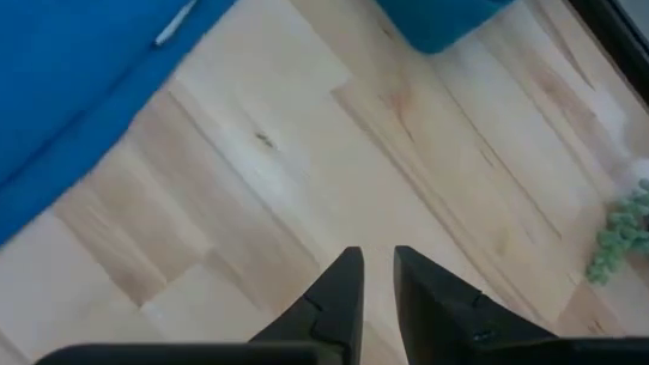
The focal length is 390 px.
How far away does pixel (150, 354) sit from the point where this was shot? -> Around 3.5 cm.
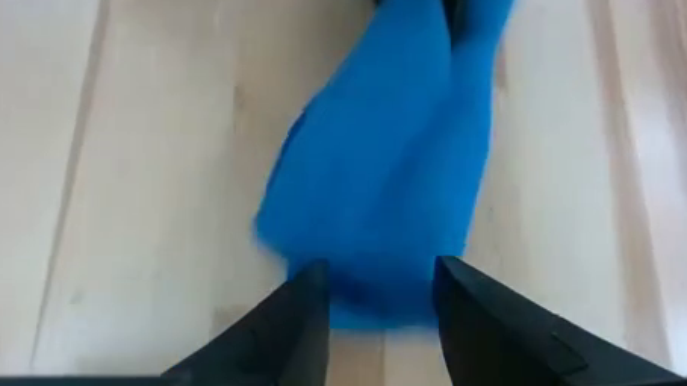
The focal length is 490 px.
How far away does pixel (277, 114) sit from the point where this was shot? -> Around 14.6 cm.
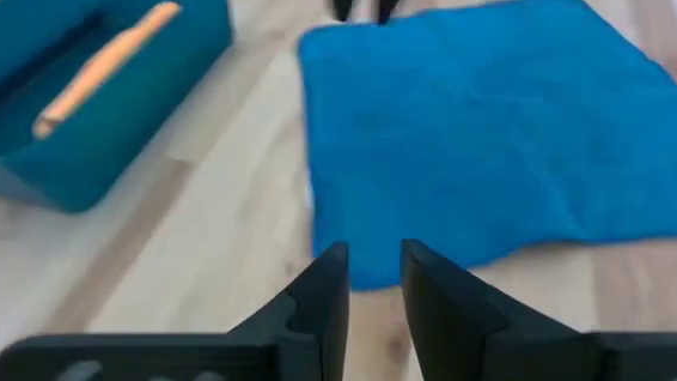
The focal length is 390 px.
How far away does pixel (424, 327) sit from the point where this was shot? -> Around 8.3 cm.
